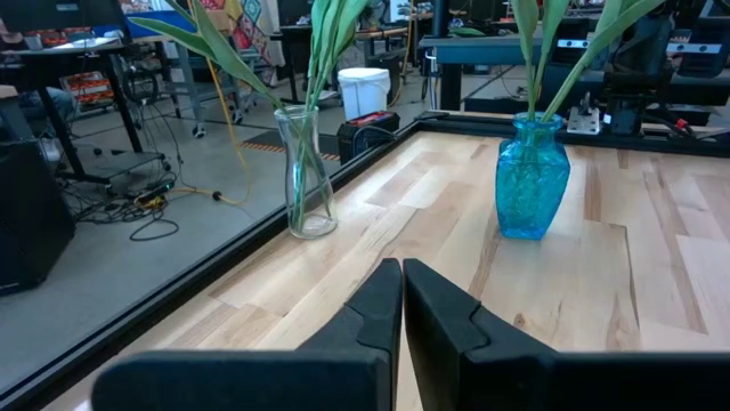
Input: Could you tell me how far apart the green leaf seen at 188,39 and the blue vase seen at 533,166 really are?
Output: ~32.2 centimetres
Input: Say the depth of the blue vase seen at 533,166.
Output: ~35.8 centimetres
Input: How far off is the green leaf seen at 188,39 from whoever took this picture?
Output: ~28.4 centimetres
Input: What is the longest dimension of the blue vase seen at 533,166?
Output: ~12.3 centimetres
